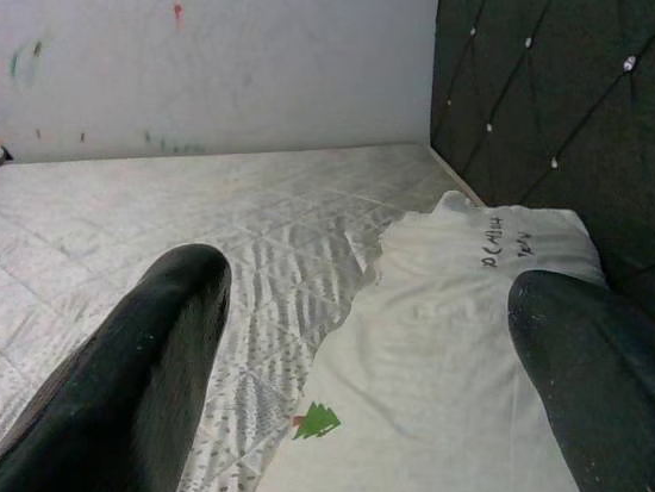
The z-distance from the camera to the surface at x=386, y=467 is 38.0 centimeters.
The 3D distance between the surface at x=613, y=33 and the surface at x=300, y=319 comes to 58.5 centimeters.
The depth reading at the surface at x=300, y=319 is 74.3 centimeters.
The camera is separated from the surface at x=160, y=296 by 7.8 centimeters.
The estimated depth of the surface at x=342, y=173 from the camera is 126.6 centimeters.
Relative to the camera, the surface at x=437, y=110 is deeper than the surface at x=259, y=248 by 40.3 centimeters.
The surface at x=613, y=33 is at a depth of 61.8 centimeters.
